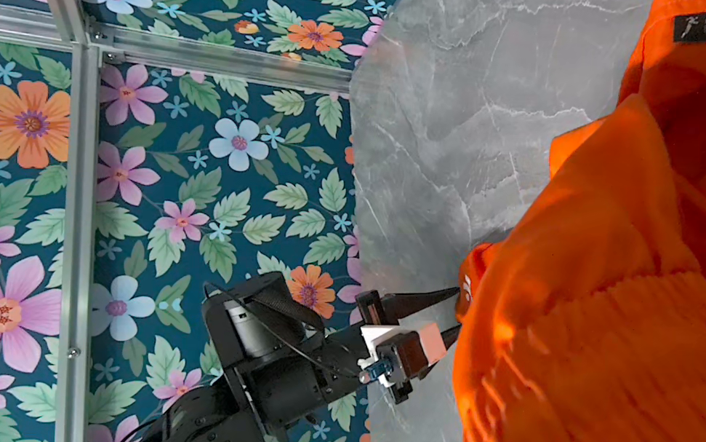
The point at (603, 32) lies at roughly 12.7 inches from the camera.
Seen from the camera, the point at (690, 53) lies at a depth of 7.8 inches.
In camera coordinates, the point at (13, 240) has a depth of 32.8 inches.
